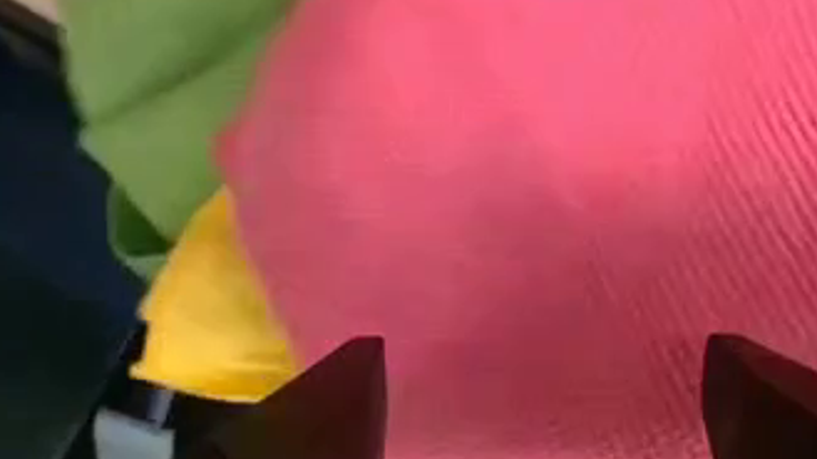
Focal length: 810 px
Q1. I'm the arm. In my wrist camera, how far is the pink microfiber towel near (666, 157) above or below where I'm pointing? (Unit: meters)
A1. up 0.023 m

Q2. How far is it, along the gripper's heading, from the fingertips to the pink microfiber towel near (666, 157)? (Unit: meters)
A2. 0.027 m

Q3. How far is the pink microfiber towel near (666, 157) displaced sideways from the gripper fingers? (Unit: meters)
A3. right 0.019 m

